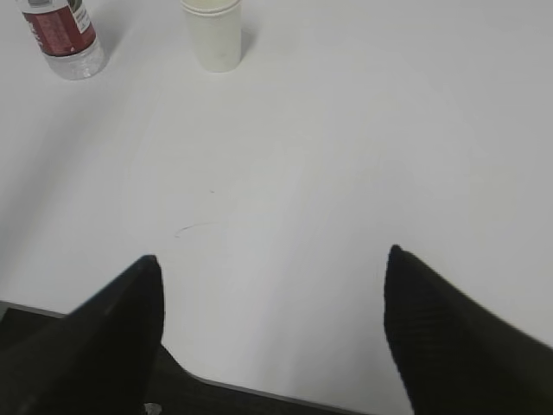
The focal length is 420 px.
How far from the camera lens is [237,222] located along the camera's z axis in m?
0.397

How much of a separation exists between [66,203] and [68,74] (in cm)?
17.7

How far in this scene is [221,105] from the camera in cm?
48.8

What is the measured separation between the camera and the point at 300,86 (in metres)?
0.507

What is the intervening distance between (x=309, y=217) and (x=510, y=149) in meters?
0.230

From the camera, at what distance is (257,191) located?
1.370ft

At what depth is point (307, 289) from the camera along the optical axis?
0.359 metres

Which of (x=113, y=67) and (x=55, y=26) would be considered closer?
(x=55, y=26)

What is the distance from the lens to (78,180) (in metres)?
0.425

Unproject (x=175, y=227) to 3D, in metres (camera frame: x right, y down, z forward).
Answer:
(-0.095, 0.033, 0.394)

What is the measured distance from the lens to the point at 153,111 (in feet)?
1.583

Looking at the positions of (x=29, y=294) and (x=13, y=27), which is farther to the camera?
(x=13, y=27)

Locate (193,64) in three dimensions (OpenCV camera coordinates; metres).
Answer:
(-0.105, -0.159, 0.530)

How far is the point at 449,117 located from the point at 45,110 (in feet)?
1.493

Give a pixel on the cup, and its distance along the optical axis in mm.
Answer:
(214, 33), 454 mm

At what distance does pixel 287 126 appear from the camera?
18.47 inches

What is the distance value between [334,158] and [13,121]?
0.355m
